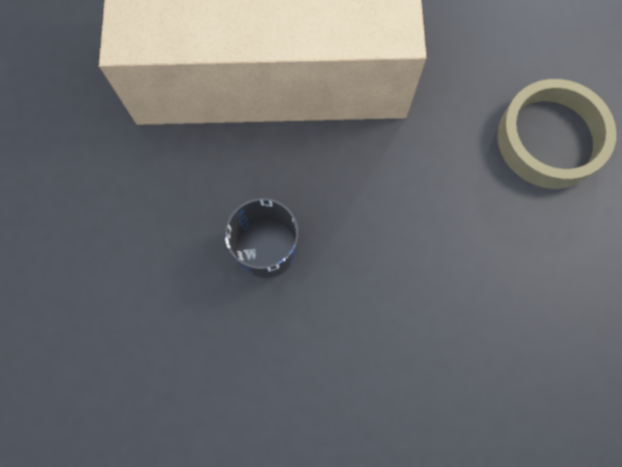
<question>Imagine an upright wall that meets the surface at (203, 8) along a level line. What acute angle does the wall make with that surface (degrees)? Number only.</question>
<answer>90</answer>
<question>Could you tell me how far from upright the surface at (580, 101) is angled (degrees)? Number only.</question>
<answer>0</answer>
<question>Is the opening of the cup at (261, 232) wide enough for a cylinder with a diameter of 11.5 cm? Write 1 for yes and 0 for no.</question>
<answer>0</answer>
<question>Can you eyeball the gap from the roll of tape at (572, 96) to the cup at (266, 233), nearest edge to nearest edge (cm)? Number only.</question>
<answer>19.6</answer>
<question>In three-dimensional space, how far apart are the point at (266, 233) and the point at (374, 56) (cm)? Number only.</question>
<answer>16.5</answer>
